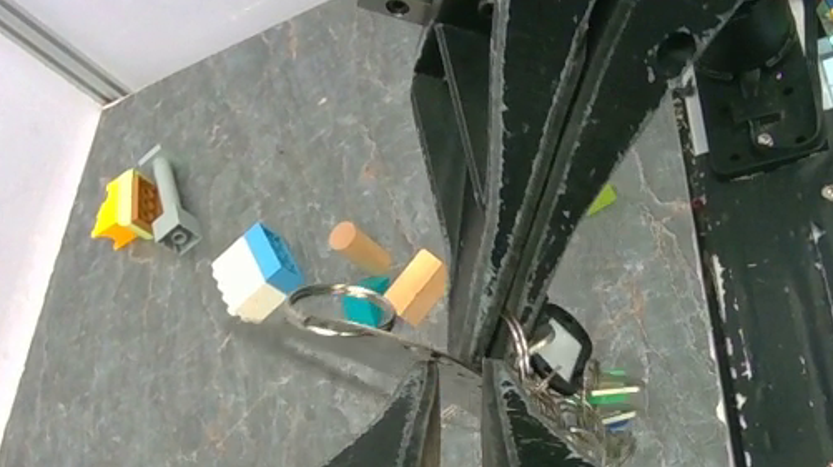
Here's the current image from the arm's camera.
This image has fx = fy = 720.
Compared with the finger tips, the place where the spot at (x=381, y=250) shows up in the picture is higher.
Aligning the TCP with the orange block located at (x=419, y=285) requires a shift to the left.
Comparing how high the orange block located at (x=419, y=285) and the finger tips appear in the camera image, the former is higher.
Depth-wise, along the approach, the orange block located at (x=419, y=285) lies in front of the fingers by 251 millimetres.
